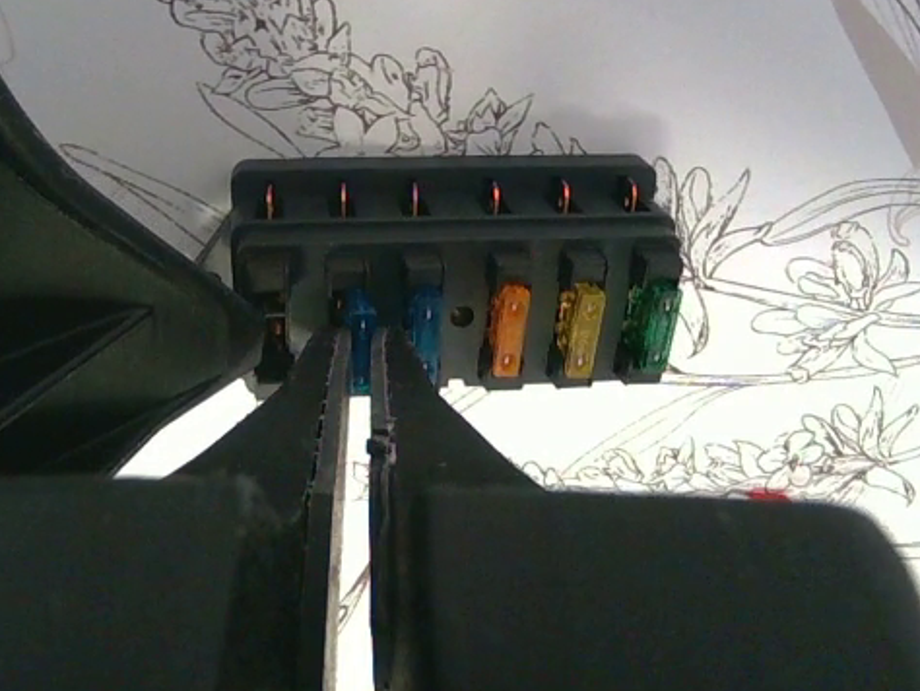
Prompt: Side of the fuse box at (523, 270) with respect to the end effector: left or right?
(A) left
(B) right
Response: (B)

Prompt: How far does the arm still need to advance before the fingertips are even with the fuse box at (523, 270)? (in millimetres) A rough figure will do.
Response: 13 mm

Prompt: Estimate the left/right move needed to align the gripper with the small blue plastic fuse at (424, 319). (in millimetres) A rough figure will do.
Response: 17 mm to the right

